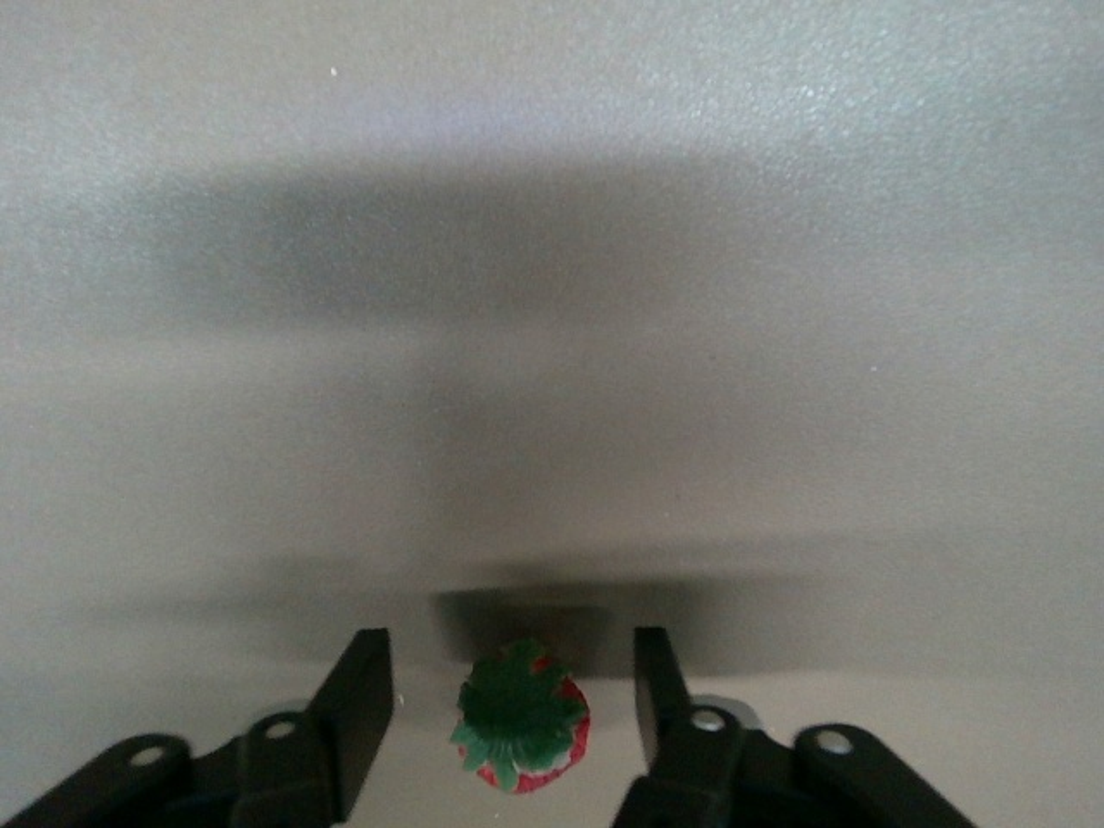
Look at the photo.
How far does the strawberry at (523, 728) lie from the point of view of this shot, in m? A rough figure will do. Just the number.
0.15
the strawberry at (523, 728) how wide
[m] A rough figure will do. Just the number.
0.03
